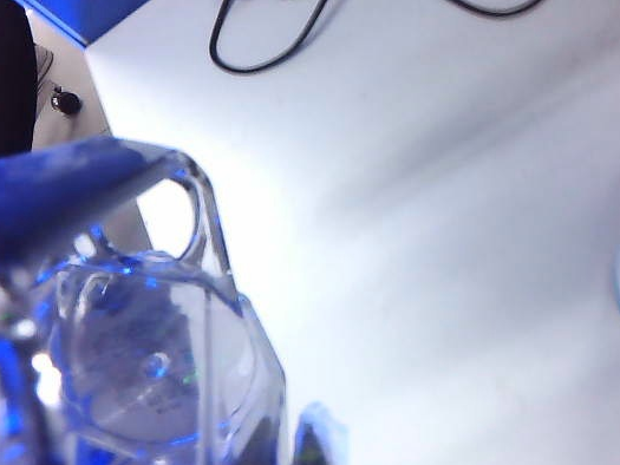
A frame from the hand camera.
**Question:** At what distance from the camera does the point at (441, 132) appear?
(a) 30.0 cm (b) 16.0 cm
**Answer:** a

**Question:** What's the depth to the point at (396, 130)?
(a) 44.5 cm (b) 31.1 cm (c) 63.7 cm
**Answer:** b

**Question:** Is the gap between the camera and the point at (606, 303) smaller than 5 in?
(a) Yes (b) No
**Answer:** b

